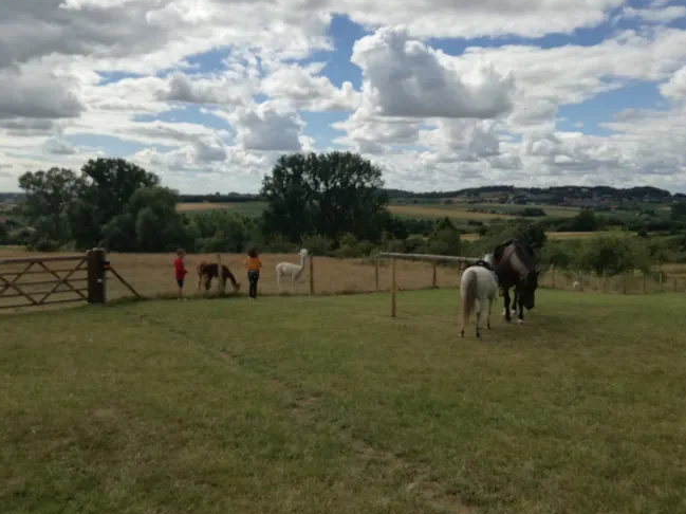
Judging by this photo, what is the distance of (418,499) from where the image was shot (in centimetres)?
561

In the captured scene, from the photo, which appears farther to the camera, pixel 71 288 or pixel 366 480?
pixel 71 288

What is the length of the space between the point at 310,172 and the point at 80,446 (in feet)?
236

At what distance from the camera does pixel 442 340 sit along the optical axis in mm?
12727

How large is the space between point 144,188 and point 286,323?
202ft

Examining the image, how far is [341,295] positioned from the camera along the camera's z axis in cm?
2359

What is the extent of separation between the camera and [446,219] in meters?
74.9

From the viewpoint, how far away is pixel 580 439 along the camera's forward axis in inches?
272

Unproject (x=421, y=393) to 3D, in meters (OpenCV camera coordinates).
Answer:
(1.14, 1.99, 8.72)

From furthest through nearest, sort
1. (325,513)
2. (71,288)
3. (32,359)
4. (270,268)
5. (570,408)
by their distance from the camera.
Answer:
(270,268) > (71,288) > (32,359) > (570,408) > (325,513)

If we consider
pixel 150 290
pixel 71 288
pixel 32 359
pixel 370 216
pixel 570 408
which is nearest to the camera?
pixel 570 408

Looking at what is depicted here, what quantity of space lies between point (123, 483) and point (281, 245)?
6508 cm

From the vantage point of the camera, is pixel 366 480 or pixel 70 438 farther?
pixel 70 438

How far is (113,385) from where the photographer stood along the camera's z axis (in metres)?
9.30

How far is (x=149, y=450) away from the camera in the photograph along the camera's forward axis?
6.81 metres

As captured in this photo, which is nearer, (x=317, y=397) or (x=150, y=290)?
(x=317, y=397)

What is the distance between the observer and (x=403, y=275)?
34723 mm

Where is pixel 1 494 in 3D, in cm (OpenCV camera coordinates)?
(-324, 225, 577)

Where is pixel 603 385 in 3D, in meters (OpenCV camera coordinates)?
(3.95, 1.95, 9.05)

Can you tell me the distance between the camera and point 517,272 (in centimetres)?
1418

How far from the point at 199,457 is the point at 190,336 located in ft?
23.6

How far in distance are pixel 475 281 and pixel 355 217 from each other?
6503 cm

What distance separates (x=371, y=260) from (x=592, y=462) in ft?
126
